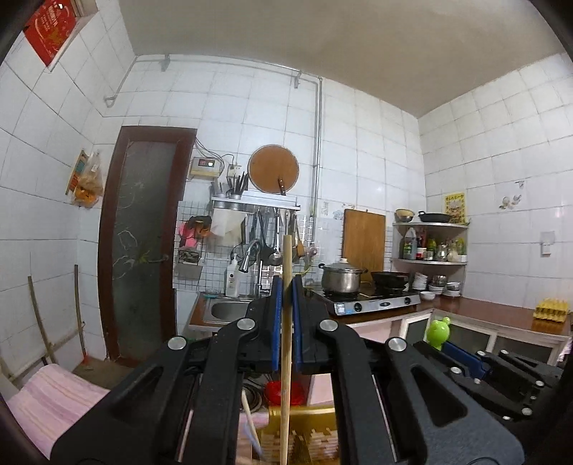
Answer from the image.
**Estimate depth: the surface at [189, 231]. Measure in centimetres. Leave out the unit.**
134.1

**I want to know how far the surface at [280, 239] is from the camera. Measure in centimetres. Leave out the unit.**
147.6

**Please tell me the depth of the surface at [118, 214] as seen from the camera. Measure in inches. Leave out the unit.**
49.3

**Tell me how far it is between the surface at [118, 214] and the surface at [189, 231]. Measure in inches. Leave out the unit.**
23.4

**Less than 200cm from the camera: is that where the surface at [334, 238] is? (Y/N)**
Y

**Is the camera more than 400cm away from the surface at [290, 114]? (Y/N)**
N

